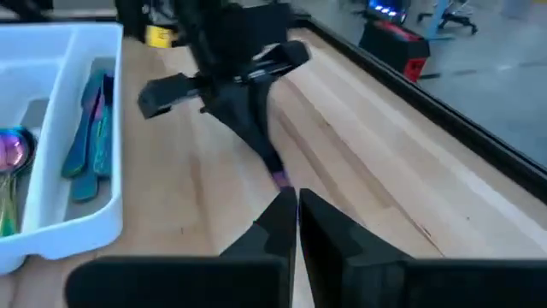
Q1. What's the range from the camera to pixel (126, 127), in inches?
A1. approximately 12.2 inches

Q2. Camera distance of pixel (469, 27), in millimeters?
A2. approximately 3184 millimeters

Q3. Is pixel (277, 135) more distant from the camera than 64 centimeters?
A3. no

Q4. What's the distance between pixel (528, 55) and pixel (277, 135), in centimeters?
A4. approximately 361.3 centimeters

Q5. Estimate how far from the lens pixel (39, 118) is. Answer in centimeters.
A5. approximately 30.9 centimeters

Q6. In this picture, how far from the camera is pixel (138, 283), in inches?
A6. approximately 1.4 inches

